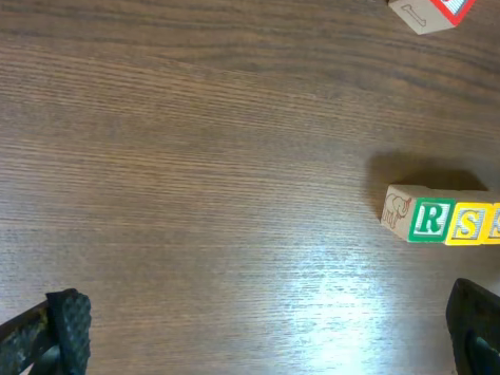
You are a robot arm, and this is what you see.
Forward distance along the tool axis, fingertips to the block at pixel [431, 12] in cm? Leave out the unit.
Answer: 14.1
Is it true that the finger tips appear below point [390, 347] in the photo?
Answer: no
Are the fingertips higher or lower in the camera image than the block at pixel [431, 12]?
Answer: lower
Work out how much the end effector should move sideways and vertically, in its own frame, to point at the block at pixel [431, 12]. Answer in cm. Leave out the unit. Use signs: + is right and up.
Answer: [9.7, 7.6]
